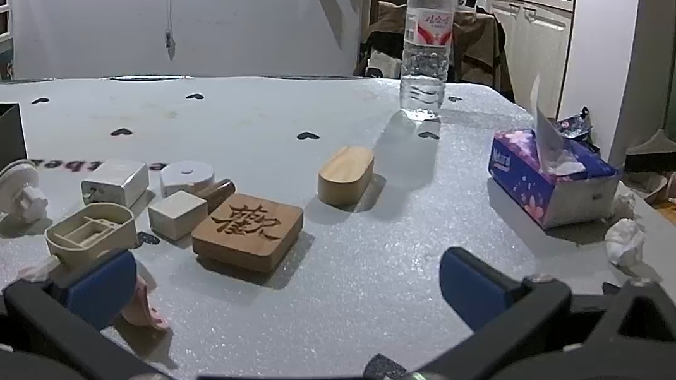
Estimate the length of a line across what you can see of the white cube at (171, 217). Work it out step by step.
Real size: about 5.0 cm
Endpoints: (151, 229), (205, 200)
Size in pixels = sqrt((205 - 151)^2 + (229 - 200)^2) = 61 px
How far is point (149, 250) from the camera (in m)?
0.337
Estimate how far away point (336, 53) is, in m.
1.432
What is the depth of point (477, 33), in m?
1.324
